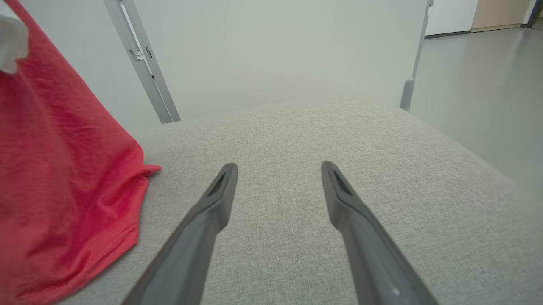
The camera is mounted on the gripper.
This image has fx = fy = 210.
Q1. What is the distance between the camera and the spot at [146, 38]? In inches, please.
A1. 25.7 in

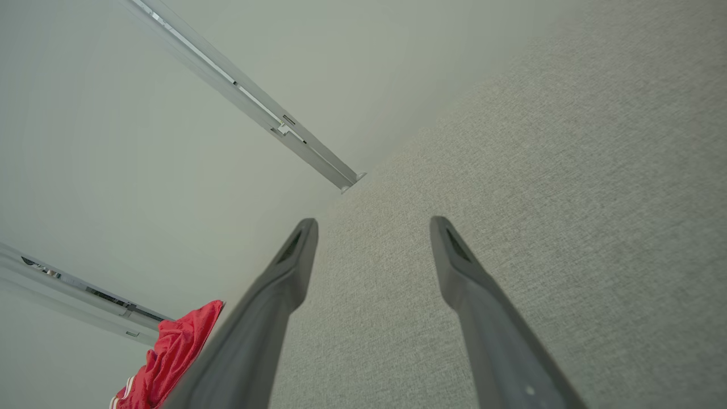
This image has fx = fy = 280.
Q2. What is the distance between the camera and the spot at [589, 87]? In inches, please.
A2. 9.3 in

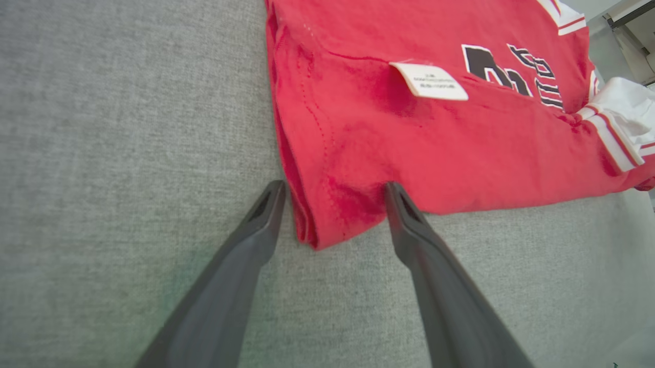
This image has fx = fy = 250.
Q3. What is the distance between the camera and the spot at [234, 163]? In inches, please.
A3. 3.8 in

